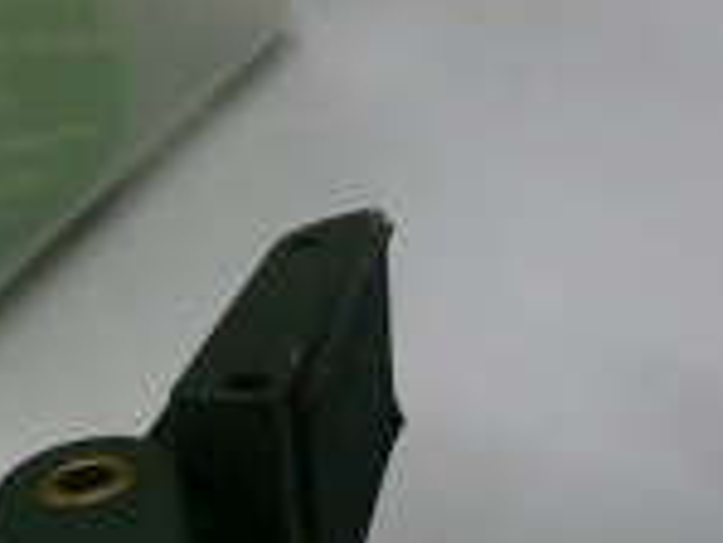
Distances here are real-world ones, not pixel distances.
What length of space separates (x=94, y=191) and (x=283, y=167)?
3.3 centimetres

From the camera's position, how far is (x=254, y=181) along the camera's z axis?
0.652ft

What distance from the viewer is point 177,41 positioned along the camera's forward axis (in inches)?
7.62

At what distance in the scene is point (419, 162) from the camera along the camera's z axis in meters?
0.197

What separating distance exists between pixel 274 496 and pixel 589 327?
98mm

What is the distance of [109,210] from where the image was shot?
197 mm

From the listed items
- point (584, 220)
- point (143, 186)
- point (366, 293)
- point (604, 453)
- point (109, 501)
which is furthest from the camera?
point (143, 186)

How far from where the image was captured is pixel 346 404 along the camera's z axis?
0.085 metres

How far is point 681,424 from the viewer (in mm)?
147

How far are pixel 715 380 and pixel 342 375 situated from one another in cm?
8.7

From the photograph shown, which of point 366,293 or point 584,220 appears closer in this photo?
point 366,293

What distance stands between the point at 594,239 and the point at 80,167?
0.086 metres

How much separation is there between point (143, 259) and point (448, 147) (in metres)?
0.058

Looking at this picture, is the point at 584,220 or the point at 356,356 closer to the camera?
the point at 356,356

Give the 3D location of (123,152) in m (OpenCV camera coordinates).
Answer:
(-0.040, -0.021, 0.191)

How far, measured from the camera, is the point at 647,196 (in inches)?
7.20

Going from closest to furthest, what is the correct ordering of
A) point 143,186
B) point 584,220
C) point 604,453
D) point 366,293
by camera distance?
point 366,293 → point 604,453 → point 584,220 → point 143,186

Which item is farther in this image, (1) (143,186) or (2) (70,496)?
(1) (143,186)

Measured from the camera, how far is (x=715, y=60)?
8.25 inches

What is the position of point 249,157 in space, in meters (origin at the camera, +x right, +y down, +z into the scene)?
(-0.020, -0.021, 0.204)

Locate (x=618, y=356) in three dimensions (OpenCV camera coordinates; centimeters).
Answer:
(3.9, 1.3, 15.7)

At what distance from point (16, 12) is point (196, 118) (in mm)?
59

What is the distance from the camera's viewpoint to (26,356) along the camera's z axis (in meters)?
0.174
